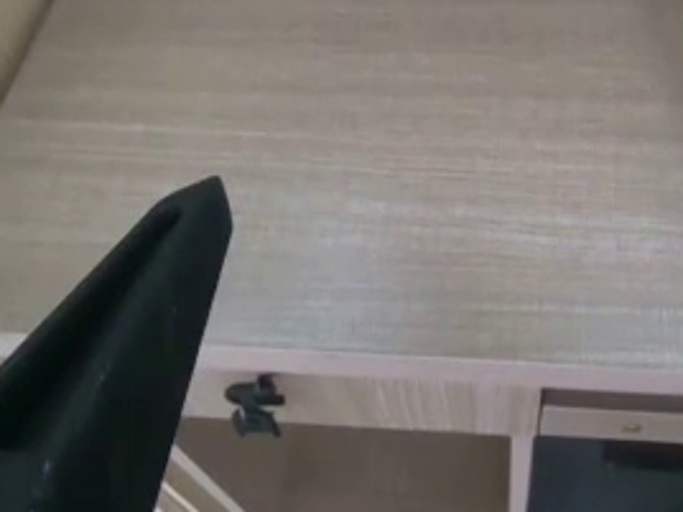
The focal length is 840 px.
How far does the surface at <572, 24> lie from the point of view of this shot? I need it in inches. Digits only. 17.7
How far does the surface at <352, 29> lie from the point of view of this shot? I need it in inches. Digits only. 18.3
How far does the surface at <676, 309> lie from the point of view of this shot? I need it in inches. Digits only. 13.9
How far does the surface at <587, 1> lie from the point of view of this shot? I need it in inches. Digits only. 18.0
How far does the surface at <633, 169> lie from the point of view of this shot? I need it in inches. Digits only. 15.5
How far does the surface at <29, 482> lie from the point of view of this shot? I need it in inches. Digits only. 3.2
